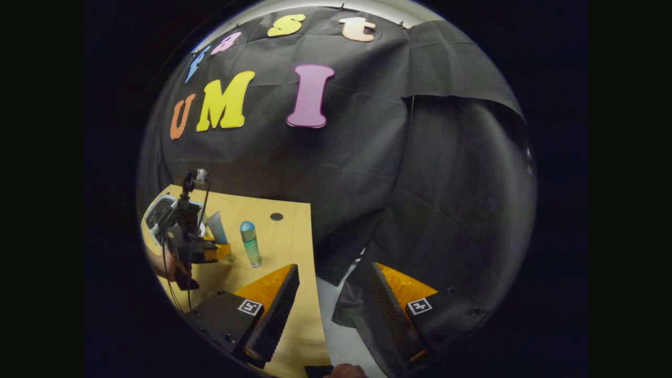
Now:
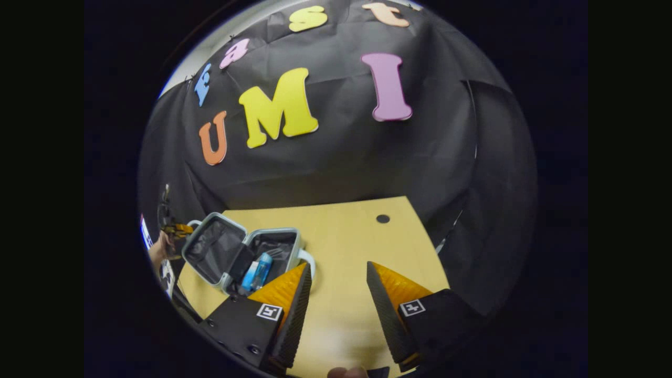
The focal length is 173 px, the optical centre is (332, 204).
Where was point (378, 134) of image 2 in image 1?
[287, 138]
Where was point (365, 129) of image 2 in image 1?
[276, 132]
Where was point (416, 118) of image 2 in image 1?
[331, 128]
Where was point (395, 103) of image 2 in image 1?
[310, 112]
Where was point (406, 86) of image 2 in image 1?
[326, 97]
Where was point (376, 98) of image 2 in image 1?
[294, 105]
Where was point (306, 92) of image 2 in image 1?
[246, 93]
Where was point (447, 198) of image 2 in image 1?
[350, 214]
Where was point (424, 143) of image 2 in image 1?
[331, 155]
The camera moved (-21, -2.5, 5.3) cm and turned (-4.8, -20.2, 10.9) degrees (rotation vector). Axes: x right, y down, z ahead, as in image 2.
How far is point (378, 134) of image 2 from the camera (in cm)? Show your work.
Match in image 1: (287, 138)
Lens distortion: too large to triangulate
Depth ≈ 64.8 cm
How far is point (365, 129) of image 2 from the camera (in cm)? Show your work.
Match in image 1: (276, 132)
Lens distortion: too large to triangulate
Depth ≈ 64.2 cm
